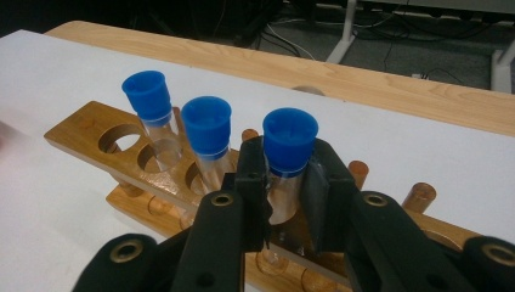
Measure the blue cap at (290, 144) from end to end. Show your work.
True size: about 1.9 cm
Endpoints: (290, 108), (290, 175)
Apparent size = 175 - 108 = 67 px
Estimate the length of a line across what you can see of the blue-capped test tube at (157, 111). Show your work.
True size: about 4.2 cm
Endpoints: (139, 73), (179, 158)
Apparent size = sqrt((179 - 139)^2 + (158 - 73)^2) = 94 px
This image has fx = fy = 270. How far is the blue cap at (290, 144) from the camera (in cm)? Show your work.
Depth = focal length * true size / apparent size = 270 * 1.9 / 67 = 7.7 cm
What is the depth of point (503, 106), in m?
0.278
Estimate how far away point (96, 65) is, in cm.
37.6
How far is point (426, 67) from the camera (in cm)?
136.0
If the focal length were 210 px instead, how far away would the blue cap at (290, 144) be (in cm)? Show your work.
Depth = focal length * true size / apparent size = 210 * 1.9 / 67 = 6.0 cm
